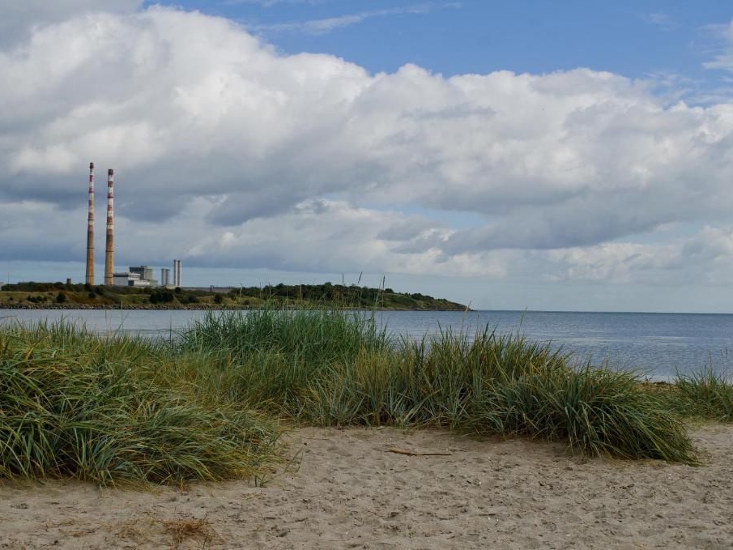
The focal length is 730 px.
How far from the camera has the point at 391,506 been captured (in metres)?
5.28

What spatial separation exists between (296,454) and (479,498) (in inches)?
67.5

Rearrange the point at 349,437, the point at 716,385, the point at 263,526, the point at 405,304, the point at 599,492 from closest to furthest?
the point at 263,526
the point at 599,492
the point at 349,437
the point at 716,385
the point at 405,304

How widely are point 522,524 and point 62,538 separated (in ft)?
9.69

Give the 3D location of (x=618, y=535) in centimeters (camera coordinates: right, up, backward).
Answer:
(166, -172, -482)

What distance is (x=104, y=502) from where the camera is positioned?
505cm

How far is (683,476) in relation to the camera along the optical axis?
6.36 m

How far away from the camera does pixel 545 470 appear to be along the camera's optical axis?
6468mm

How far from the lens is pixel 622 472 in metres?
6.46

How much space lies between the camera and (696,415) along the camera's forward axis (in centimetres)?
935

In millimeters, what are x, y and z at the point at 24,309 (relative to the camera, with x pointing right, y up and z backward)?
(-33311, -3331, -70487)

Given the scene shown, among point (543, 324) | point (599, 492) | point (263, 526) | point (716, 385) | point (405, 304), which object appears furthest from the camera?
point (543, 324)

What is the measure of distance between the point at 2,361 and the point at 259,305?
584 cm

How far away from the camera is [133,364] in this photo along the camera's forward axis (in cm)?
709

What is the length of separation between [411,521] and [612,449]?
286 centimetres

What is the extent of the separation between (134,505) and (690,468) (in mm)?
4865

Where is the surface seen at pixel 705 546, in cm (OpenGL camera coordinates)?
(215, -172, -463)

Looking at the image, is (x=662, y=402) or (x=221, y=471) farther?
(x=662, y=402)

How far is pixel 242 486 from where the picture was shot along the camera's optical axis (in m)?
5.64

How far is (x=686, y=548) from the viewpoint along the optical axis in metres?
4.60

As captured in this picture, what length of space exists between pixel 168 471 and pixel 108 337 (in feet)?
9.54

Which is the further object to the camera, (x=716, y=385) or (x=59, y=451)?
(x=716, y=385)
